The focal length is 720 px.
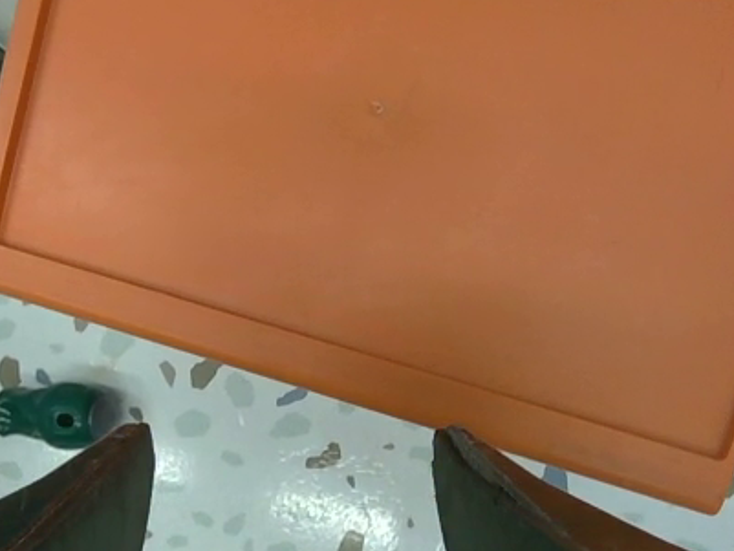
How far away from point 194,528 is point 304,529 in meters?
0.058

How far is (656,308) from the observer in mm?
195

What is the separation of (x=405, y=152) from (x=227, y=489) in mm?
220

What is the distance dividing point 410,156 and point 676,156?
68 mm

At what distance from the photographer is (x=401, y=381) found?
198mm

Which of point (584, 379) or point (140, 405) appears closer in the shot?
point (584, 379)

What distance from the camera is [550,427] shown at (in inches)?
7.62

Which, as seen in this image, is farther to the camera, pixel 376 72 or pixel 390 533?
pixel 390 533

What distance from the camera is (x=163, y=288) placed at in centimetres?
20.9

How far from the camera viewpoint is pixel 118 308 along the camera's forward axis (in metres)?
0.208

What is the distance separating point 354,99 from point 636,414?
0.114 m

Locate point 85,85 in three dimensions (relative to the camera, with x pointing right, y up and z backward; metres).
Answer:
(-0.085, 0.057, -0.215)

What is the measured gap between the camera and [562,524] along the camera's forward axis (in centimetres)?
9.1

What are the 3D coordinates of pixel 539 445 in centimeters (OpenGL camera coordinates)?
(4.6, -4.6, -19.4)

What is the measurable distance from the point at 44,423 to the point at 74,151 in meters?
0.174

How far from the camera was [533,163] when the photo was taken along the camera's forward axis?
0.200 m

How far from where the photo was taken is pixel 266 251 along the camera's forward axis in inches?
8.14

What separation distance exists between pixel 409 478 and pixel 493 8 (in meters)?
0.220

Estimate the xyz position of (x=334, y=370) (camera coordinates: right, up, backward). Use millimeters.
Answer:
(-9, -27, -200)

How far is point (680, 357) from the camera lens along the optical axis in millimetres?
194

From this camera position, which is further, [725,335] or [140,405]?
[140,405]
